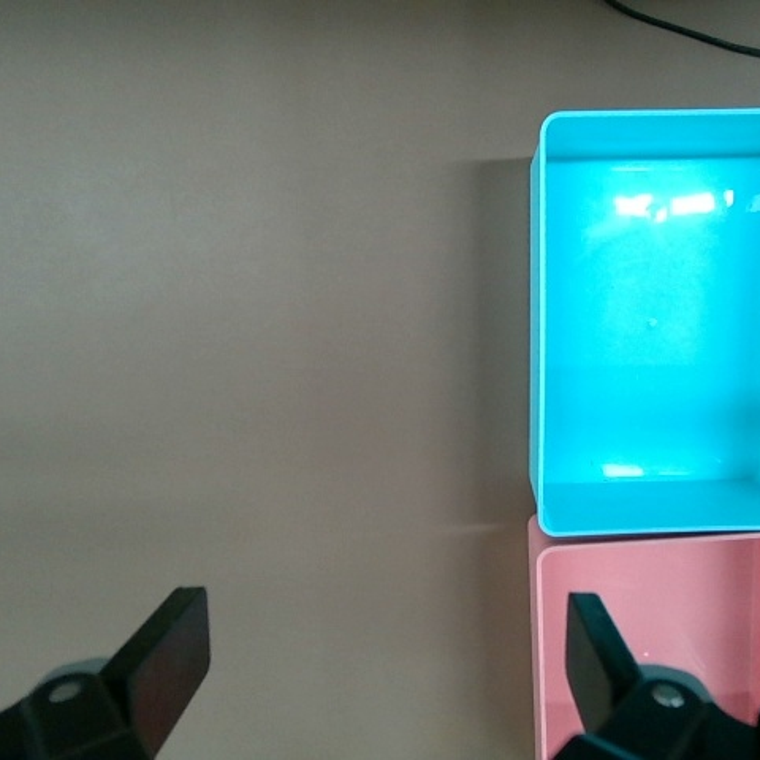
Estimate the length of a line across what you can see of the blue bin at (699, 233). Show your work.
Actual size ≈ 31.6 cm
Edges: (700, 111), (700, 531)
Size in the image = 531 - 111 = 420 px
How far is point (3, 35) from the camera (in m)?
0.52
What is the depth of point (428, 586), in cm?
59.2
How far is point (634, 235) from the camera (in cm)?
54.5
